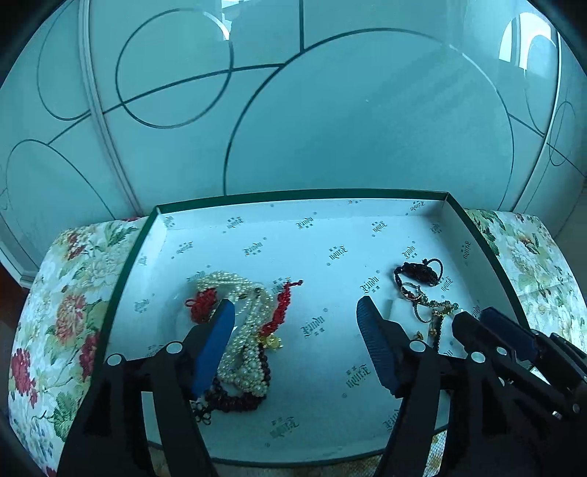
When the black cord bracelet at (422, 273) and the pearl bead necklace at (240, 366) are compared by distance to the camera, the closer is the pearl bead necklace.
